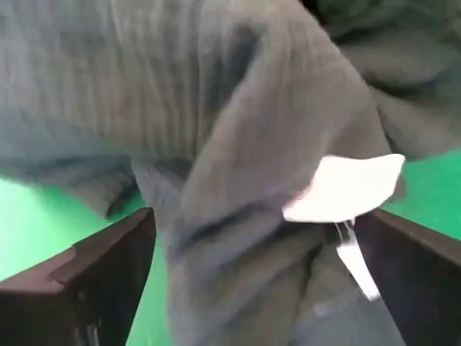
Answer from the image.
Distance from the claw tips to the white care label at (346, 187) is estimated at 0.04 m.
